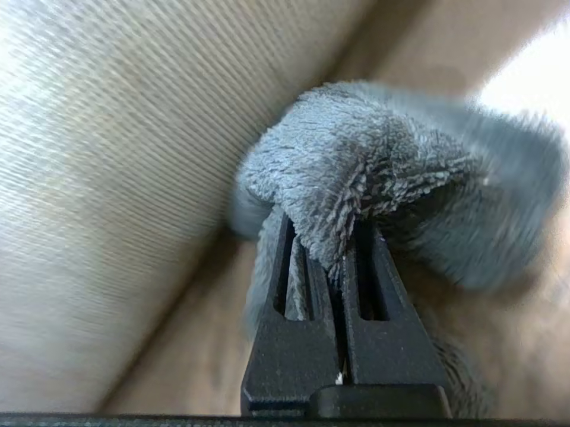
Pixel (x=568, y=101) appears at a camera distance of 0.156 metres.
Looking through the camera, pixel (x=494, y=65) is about 0.171 metres away.
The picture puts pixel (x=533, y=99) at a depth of 0.164 metres.
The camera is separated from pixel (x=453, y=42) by 0.181 metres.
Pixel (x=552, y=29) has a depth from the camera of 0.158 metres.
